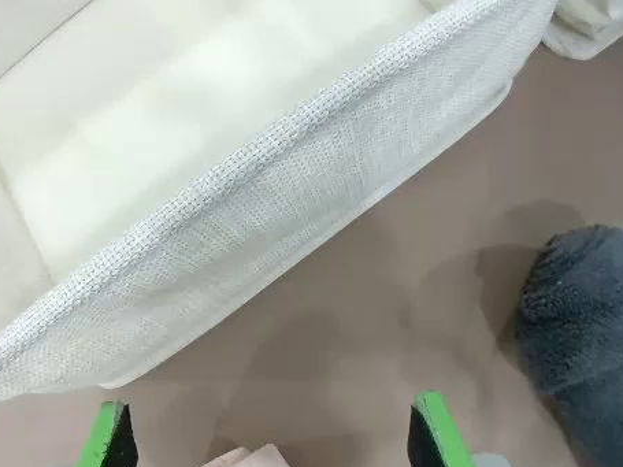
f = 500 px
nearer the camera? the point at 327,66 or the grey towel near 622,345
The grey towel near 622,345.
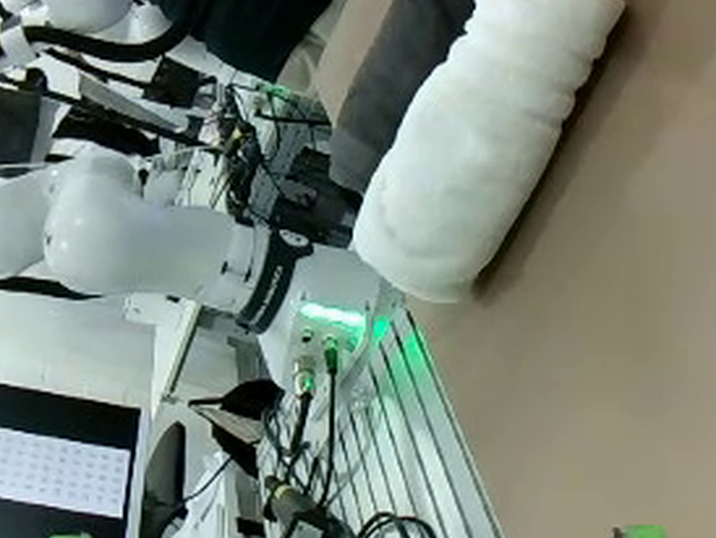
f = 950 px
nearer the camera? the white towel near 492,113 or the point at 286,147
The white towel near 492,113.
